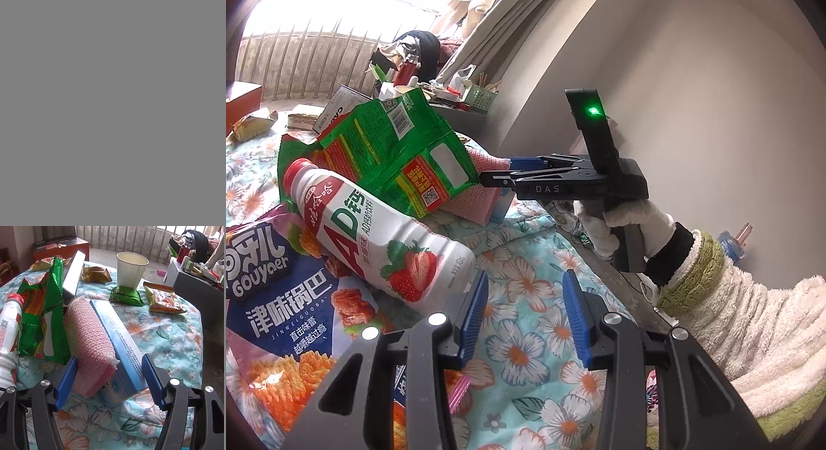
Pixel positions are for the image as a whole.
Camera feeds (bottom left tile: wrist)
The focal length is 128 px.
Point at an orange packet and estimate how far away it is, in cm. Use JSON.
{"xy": [164, 299], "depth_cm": 27.9}
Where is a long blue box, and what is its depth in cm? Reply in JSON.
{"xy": [122, 343], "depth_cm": 12.9}
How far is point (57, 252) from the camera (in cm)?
75.9
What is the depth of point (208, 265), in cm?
76.9
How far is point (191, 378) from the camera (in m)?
0.172
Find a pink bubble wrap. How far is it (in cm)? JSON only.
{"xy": [89, 338], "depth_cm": 11.1}
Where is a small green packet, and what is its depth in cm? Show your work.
Position in the image: (126, 295)
Opposite edges: (110, 293), (141, 298)
Size in pixels = sqrt((141 - 110)**2 + (298 - 293)**2) = 31 px
Physical size ~ 7.1 cm
Distance = focal length * physical size / size in pixels = 128 * 7.1 / 31 = 29.3 cm
